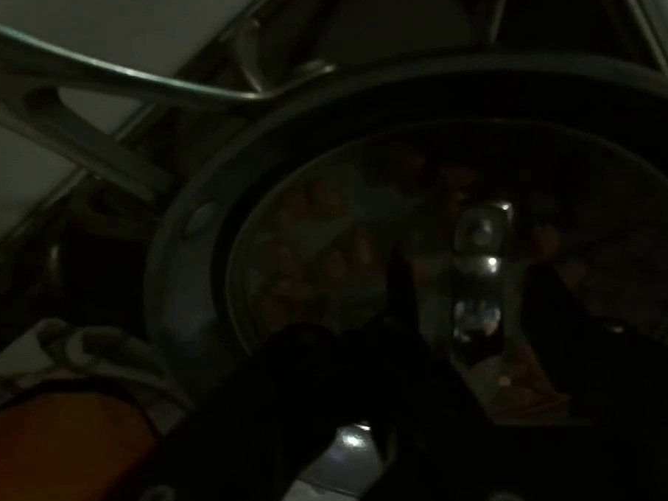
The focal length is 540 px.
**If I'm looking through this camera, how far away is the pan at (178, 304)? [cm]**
17.7cm.

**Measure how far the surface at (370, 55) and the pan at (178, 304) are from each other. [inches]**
4.3in.

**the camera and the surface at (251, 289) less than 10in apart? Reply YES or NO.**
YES.

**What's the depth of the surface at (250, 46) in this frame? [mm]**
178mm.

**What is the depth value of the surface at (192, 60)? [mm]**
202mm.

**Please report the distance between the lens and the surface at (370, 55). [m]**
0.197m.

